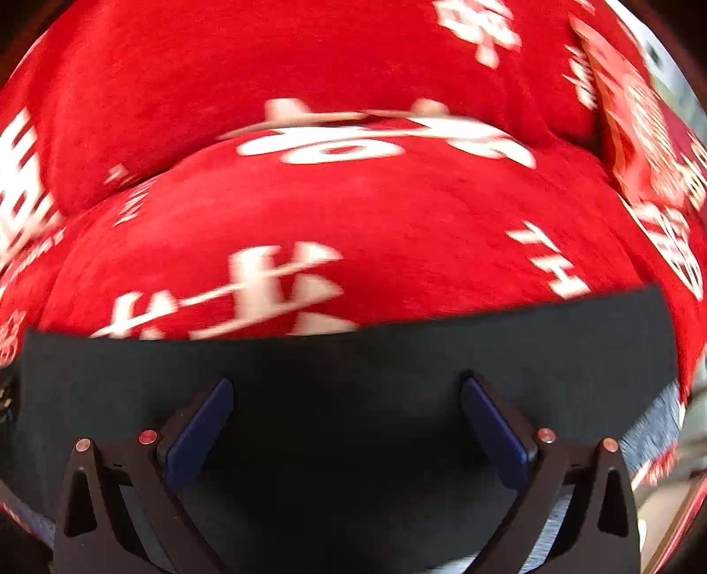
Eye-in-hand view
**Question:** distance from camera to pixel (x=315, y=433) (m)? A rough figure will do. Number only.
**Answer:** 0.10

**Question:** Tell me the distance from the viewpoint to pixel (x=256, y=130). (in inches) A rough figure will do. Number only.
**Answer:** 11

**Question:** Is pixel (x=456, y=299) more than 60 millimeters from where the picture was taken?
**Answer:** Yes

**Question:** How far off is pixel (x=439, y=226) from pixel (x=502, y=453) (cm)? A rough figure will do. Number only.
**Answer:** 15

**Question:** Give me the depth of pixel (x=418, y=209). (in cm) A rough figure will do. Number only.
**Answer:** 19

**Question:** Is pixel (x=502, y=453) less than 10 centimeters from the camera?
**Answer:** Yes

